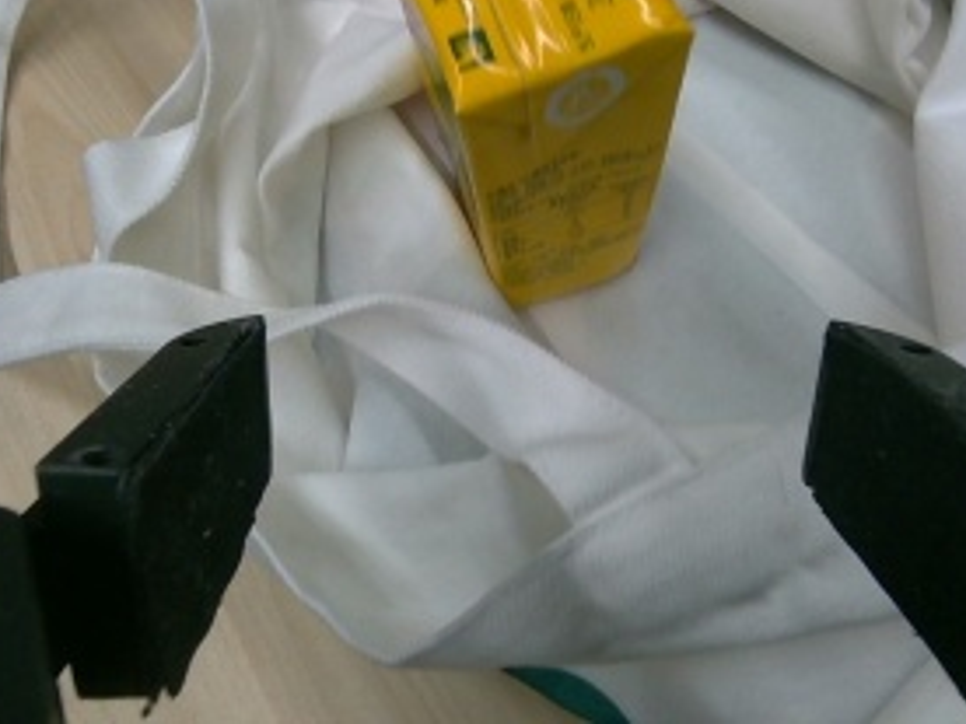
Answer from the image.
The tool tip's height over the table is 10cm.
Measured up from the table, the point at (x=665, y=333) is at 0cm.
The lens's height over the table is 20cm.
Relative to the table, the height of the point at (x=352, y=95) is 4cm.
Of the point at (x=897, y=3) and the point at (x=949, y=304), the point at (x=897, y=3) is higher.
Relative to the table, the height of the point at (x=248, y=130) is 3cm.
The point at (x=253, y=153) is 3cm above the table.
